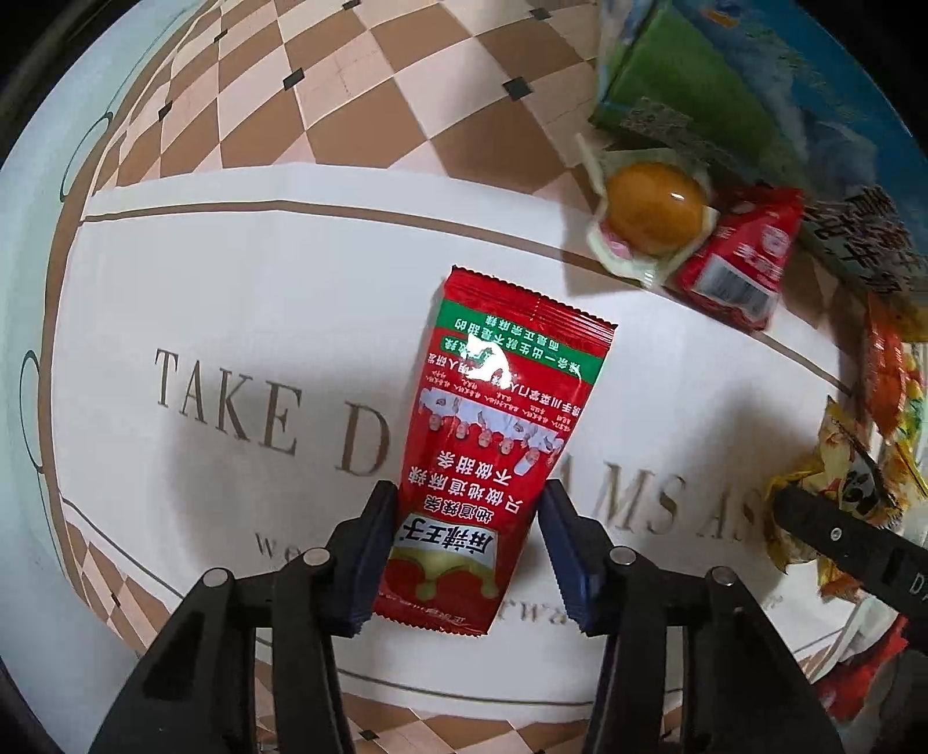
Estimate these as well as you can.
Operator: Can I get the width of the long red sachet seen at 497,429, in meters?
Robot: 0.043 meters
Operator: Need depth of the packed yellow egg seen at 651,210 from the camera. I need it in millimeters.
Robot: 102 millimeters
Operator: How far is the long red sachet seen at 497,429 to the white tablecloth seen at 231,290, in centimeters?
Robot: 11.6 centimeters
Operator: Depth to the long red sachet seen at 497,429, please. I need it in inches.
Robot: 3.9 inches
